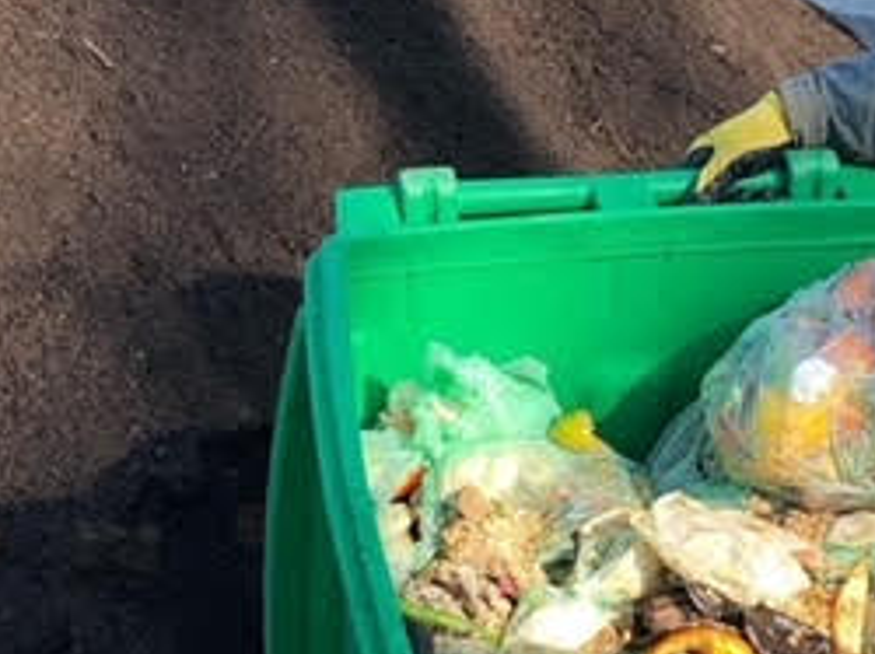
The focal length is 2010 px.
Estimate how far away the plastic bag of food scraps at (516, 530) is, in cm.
216.4
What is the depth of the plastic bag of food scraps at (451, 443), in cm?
231.4
